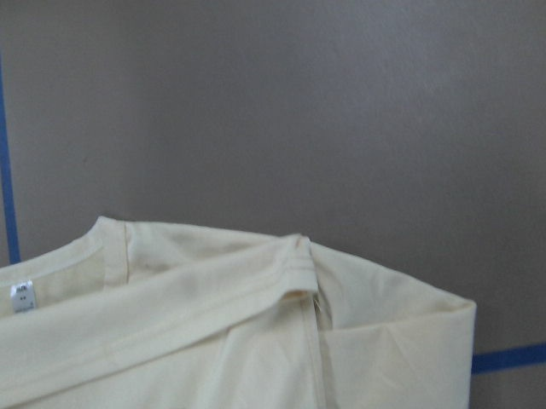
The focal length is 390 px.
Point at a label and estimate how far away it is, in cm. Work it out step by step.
Pixel: (23, 300)
Opposite edges: (20, 283), (25, 310)
Size in the image = √((25 - 20)² + (310 - 283)²) = 27 px
Real size ≈ 2.1 cm
Depth = focal length × real size / size in the image = 390 × 2.1 / 27 = 30.3 cm
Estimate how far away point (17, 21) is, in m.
0.332
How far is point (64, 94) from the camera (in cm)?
30.9
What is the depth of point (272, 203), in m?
0.252
